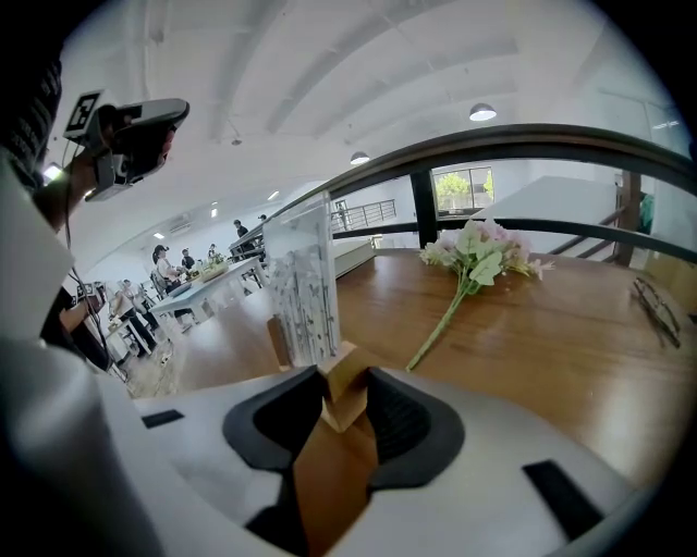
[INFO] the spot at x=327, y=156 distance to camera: 4.233 metres.
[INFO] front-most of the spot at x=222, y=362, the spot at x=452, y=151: The spot at x=222, y=362.
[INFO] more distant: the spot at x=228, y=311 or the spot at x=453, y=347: The spot at x=228, y=311.
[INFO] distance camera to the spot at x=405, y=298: 0.241 metres.
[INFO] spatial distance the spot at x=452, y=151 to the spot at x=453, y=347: 0.435 metres.
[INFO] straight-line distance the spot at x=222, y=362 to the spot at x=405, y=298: 0.304 metres.
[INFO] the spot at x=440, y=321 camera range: 0.176 metres.
